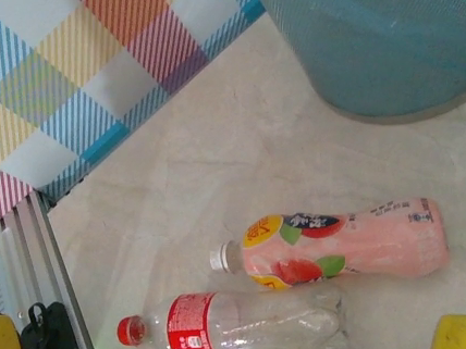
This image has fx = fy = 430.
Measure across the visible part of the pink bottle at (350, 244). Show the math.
Real size ≈ 20.5 cm
Opposite edges: (210, 261), (445, 234)
Size in the image = √((445 - 210)² + (261 - 234)²) = 237 px
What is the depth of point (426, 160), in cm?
41.1
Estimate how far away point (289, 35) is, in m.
0.385
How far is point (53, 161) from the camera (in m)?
0.675
